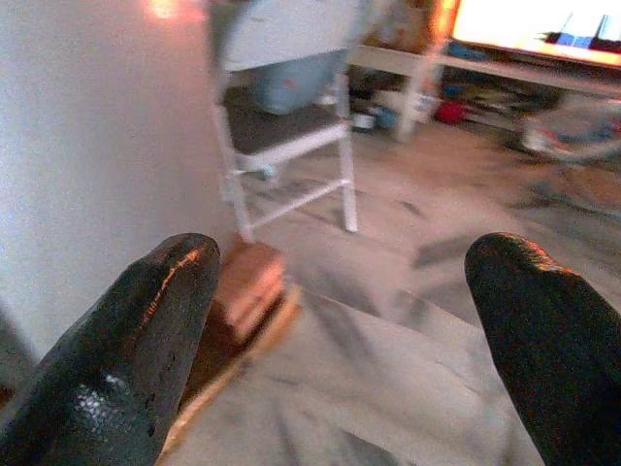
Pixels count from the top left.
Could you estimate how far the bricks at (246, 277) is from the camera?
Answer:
86.7 centimeters
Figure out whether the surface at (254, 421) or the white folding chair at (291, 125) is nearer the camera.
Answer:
the surface at (254, 421)
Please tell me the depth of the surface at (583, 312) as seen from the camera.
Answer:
6.6 centimeters
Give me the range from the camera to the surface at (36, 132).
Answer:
39.7 centimeters
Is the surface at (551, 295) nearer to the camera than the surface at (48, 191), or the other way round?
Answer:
the surface at (551, 295)
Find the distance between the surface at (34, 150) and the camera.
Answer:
40.1 centimeters
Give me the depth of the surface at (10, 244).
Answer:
40.4 centimeters
